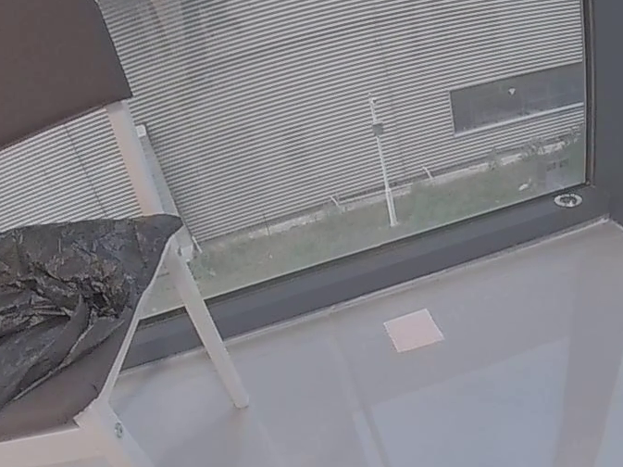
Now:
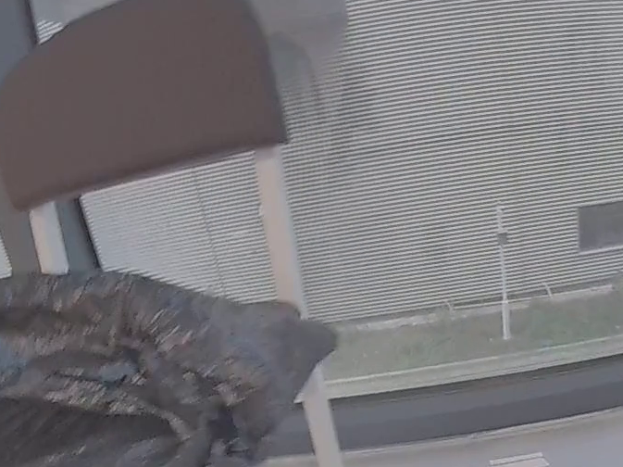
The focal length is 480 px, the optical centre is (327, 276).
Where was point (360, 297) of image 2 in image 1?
[222, 206]
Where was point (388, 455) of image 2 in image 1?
[269, 334]
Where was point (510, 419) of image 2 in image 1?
[365, 288]
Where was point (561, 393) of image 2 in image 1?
[404, 261]
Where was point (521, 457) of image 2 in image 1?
[377, 317]
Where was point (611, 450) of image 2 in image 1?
[449, 301]
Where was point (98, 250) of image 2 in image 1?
out of view
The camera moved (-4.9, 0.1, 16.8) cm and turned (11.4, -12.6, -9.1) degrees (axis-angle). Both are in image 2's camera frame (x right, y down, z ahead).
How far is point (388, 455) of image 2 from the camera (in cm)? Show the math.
Same point in image 1: (269, 334)
Lens distortion: too large to triangulate
Depth ≈ 88.7 cm
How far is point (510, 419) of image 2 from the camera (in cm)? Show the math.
Same point in image 1: (365, 288)
Lens distortion: too large to triangulate
Depth ≈ 87.5 cm
